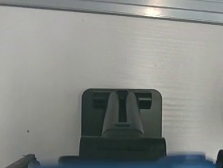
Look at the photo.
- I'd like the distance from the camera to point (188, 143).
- 0.273 m
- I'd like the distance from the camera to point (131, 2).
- 0.310 m
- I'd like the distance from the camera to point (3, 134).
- 0.279 m
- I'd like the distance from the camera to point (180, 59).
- 0.284 m
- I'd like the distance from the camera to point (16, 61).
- 0.287 m
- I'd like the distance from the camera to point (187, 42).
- 0.286 m
